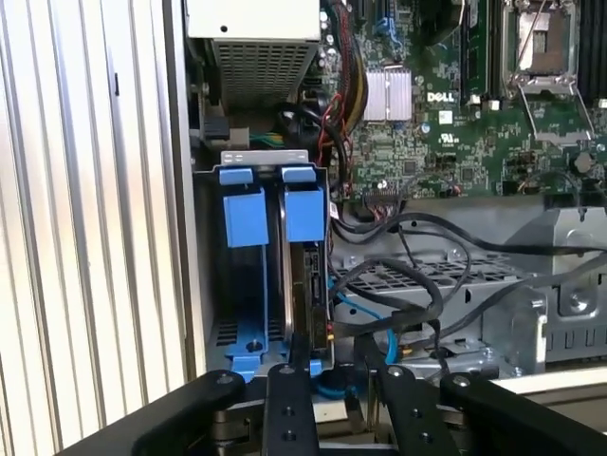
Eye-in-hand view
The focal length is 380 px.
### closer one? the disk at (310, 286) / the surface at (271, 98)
The disk at (310, 286).

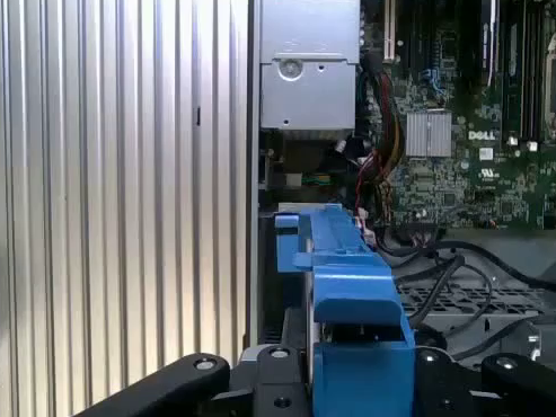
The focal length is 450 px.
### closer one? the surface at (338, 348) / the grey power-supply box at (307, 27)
The surface at (338, 348).

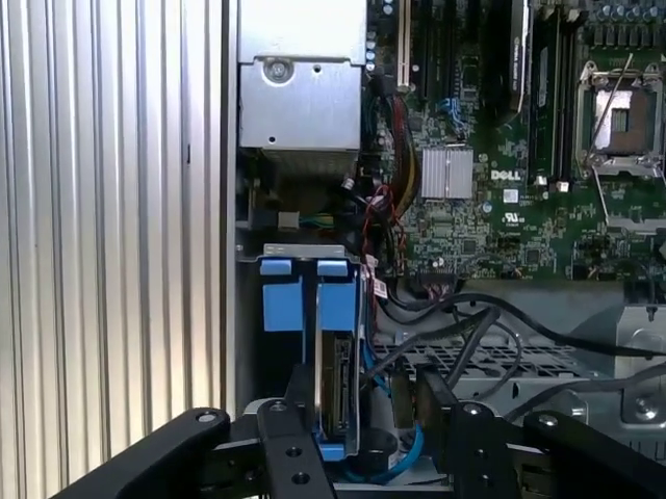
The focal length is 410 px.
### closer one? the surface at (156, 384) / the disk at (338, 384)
The disk at (338, 384).

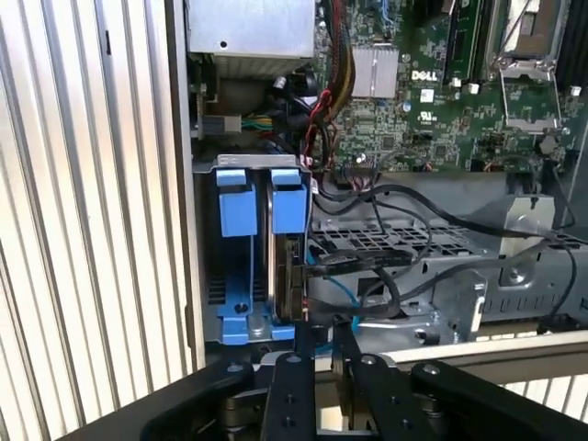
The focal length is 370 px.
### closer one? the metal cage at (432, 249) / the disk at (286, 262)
The disk.

